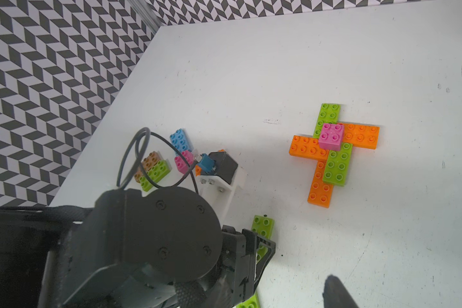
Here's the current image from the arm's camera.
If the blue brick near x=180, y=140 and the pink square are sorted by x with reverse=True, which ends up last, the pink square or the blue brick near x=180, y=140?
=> The blue brick.
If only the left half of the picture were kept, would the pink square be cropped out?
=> Yes.
